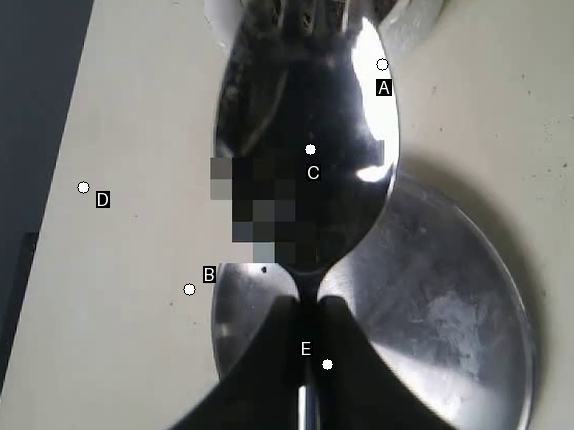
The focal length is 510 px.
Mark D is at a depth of 45 centimeters.
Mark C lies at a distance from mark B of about 30 centimeters.
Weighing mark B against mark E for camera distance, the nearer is mark E.
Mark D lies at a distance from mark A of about 40 centimeters.
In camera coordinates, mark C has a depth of 11 centimeters.
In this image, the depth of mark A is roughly 10 centimeters.
